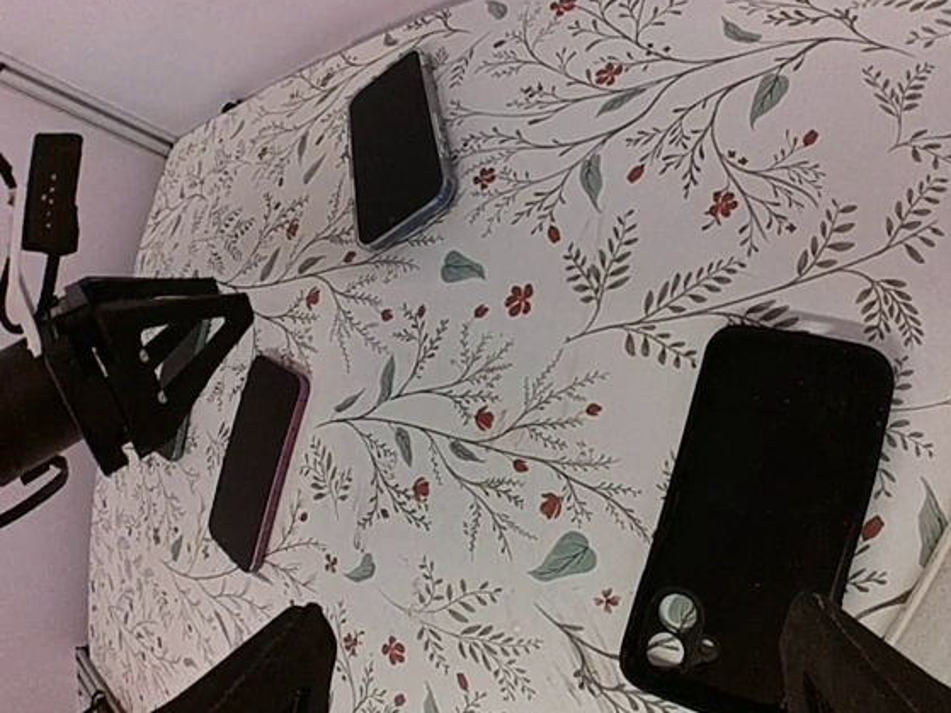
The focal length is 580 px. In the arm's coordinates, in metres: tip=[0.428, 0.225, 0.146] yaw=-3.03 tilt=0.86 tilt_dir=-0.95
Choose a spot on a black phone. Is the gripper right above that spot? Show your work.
Black phone: pixel (766, 526)
Where the gripper would land: (726, 563)
Offset right in the image ≈ 0.017 m
Offset up in the image ≈ 0.013 m
Image right, in the arm's axes = (cos(yaw), sin(yaw)) = (cos(-3.03), sin(-3.03)) = (-0.994, -0.111)
Image up, in the arm's axes = (-sin(yaw), cos(yaw)) = (0.111, -0.994)
Move = offset right × image right + offset up × image up = 0.017 × (-0.994, -0.111) + 0.013 × (0.111, -0.994) = (-0.015, -0.015) m
Goal = tip + move = (0.428, 0.225) + (-0.015, -0.015) = (0.413, 0.210) m
Distance to move = √((-0.015)² + (-0.015)²) = 0.021 m
Lined up (within 0.02 m)? 0.021 ≥ 0.02, so no
